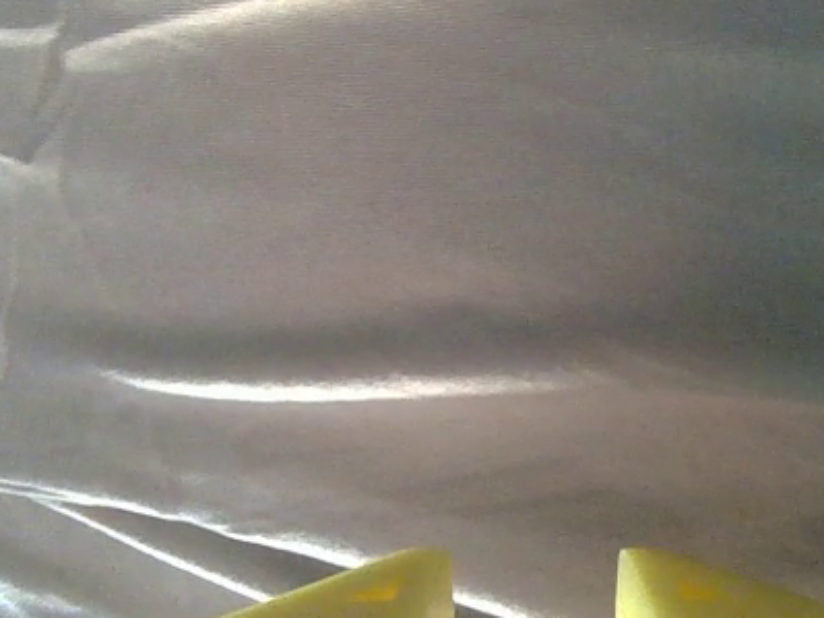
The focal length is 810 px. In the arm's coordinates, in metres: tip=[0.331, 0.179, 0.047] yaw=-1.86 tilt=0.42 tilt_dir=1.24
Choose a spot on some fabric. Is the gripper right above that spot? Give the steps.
Fabric: pixel (529, 189)
Spot straight below the gripper: (631, 417)
Error right in the picture: about -0.017 m
Error up in the picture: about 0.035 m
Picture right, in the arm's axes = (cos(yaw), sin(yaw)) = (cos(-1.86), sin(-1.86)) = (-0.285, -0.958)
Picture up, in the arm's axes = (-sin(yaw), cos(yaw)) = (0.958, -0.285)
Move = error right * picture right + error up * picture up = -0.017 * (-0.285, -0.958) + 0.035 * (0.958, -0.285) = (0.038, 0.006) m
Target = tip + move = (0.331, 0.179) + (0.038, 0.006) = (0.369, 0.185) m
Distance to move = sqrt(0.038^2 + 0.006^2) = 0.038 m
Lined up (within 0.02 m)? 0.038 >= 0.02, so no
